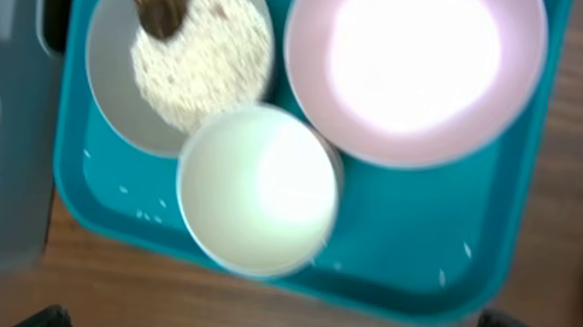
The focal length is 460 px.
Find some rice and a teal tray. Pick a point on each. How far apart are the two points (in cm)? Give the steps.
Rice: at (204, 68), depth ≈ 28.8 cm
Teal tray: at (412, 264), depth ≈ 26.9 cm
Offset in the image plane ≈ 17.1 cm
Depth offset = 28.8 − 26.9 = 1.9 cm
Distance = √(offset in the image plane² + depth offset²) = √(17.1² + 1.9²) = 17.2 cm
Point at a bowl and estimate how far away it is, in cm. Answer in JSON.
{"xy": [414, 36], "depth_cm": 25.3}
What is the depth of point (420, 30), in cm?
25.2
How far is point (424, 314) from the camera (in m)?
0.255
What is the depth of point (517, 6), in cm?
21.3
